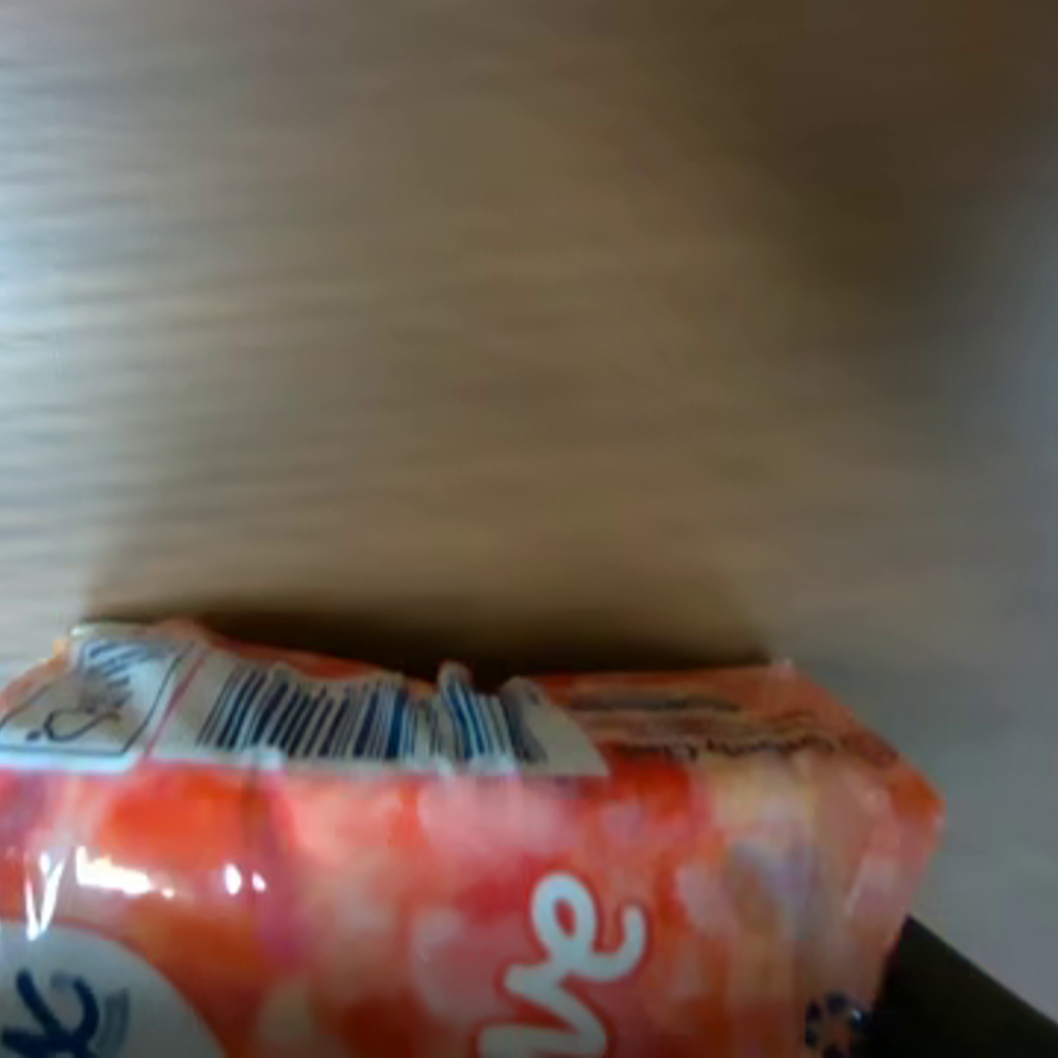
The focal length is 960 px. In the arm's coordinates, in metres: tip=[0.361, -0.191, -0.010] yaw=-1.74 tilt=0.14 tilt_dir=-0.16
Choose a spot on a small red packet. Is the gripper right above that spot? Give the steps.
Small red packet: pixel (301, 853)
Spot straight below the gripper: (421, 854)
Gap right in the picture ≈ -0.008 m
Gap up in the picture ≈ 0.022 m
Picture right, in the arm's axes = (cos(yaw), sin(yaw)) = (cos(-1.74), sin(-1.74)) = (-0.168, -0.986)
Picture up, in the arm's axes = (-sin(yaw), cos(yaw)) = (0.986, -0.168)
Move = gap right * picture right + gap up * picture up = -0.008 * (-0.168, -0.986) + 0.022 * (0.986, -0.168) = (0.023, 0.004) m
Goal = tip + move = (0.361, -0.191) + (0.023, 0.004) = (0.384, -0.187) m
Length of the move = sqrt(0.023^2 + 0.004^2) = 0.023 m
Lined up (within 0.02 m)? 0.023 >= 0.02, so no
